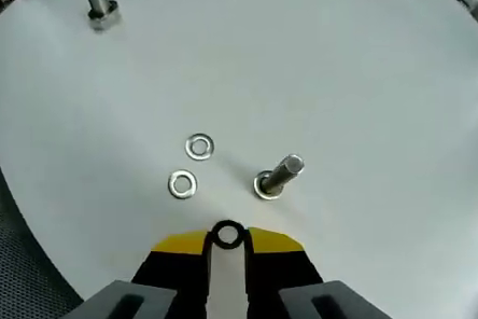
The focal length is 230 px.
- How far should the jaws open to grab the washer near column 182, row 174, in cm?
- 1.9cm
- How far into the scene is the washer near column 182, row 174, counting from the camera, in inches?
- 6.0in
